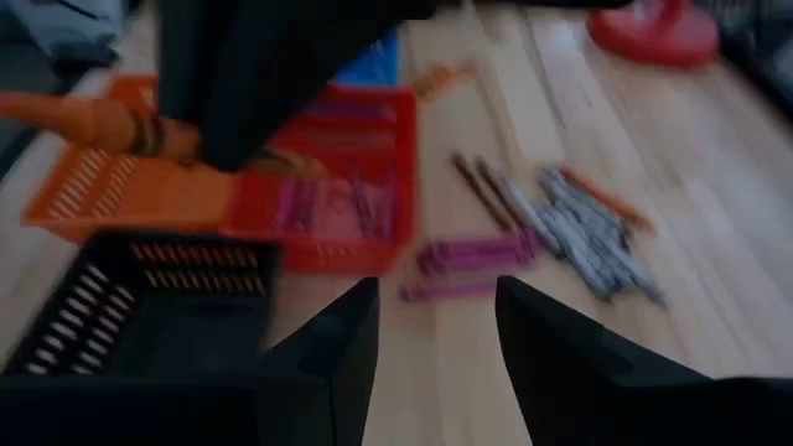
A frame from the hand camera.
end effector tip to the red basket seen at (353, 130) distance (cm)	25.6
